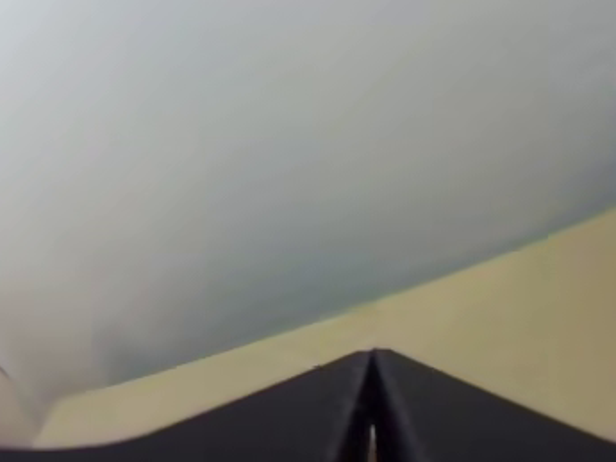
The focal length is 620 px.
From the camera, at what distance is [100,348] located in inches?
40.73

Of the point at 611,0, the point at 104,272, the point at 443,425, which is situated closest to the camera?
the point at 443,425

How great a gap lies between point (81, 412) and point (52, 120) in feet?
1.394

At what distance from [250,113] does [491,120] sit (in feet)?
0.860

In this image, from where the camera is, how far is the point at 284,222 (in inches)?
29.75

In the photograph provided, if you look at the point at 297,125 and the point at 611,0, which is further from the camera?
the point at 297,125

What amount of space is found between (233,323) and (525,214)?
17.81 inches

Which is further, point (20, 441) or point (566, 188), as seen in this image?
point (20, 441)

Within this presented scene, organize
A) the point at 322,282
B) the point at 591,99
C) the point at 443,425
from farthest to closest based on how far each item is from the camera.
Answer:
the point at 322,282 > the point at 591,99 > the point at 443,425

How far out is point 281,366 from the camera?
63.5 centimetres

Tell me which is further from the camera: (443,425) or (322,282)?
(322,282)

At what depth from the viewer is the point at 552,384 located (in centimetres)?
40.3

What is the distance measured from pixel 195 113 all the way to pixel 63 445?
511 mm

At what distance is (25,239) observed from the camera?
3.007ft

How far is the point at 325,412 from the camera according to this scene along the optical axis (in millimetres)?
69

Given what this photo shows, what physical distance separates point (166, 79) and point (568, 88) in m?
0.436

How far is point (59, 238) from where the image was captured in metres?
0.888

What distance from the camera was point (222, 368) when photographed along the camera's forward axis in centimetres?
70.3

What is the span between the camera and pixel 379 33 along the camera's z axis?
1.904 feet

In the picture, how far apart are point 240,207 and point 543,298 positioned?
405 millimetres

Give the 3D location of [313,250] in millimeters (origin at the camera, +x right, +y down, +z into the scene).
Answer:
(7, 25, 771)

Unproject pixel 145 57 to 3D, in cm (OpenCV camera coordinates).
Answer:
(-18.8, -19.4, 66.2)

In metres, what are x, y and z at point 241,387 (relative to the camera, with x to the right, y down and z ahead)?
(-0.073, 0.169, 0.645)
